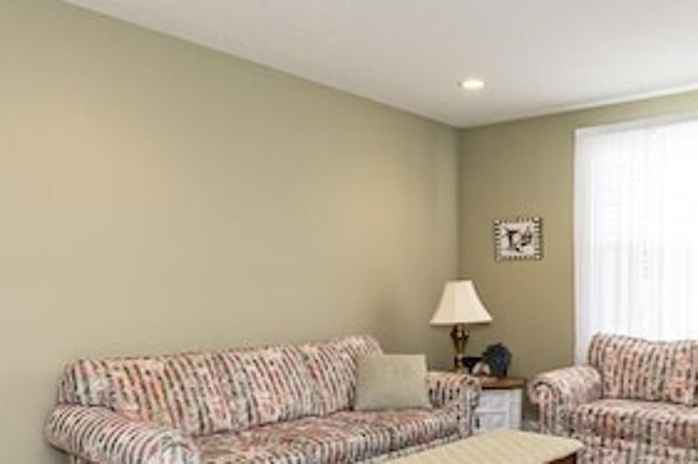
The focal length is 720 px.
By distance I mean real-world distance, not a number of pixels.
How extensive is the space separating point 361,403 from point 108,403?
144 cm

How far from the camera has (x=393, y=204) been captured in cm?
526

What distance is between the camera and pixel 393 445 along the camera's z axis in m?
3.55

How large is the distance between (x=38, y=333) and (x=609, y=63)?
3.37 meters

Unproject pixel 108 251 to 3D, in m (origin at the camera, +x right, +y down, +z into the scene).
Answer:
(-1.17, 0.11, 3.59)

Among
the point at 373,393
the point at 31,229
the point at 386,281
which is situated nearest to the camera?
the point at 31,229

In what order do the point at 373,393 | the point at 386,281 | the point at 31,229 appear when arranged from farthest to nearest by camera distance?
1. the point at 386,281
2. the point at 373,393
3. the point at 31,229

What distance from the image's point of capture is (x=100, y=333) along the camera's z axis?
11.6 ft

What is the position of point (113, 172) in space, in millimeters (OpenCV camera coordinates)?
(-1143, -275, 3632)

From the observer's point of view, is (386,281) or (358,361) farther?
(386,281)

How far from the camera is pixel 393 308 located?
205 inches

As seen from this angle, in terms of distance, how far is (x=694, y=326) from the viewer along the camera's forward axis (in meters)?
4.51

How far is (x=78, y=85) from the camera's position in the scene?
139 inches

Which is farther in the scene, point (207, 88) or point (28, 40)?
point (207, 88)

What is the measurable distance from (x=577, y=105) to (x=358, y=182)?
1.68m

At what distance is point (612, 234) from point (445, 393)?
71.6 inches

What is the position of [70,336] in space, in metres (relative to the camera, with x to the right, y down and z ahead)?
(-1.30, 0.50, 3.42)

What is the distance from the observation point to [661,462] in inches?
143

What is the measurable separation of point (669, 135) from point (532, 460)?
110 inches

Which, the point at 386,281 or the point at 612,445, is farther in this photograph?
the point at 386,281

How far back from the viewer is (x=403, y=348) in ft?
17.3

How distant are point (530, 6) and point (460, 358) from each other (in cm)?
249

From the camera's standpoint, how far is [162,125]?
3864 millimetres
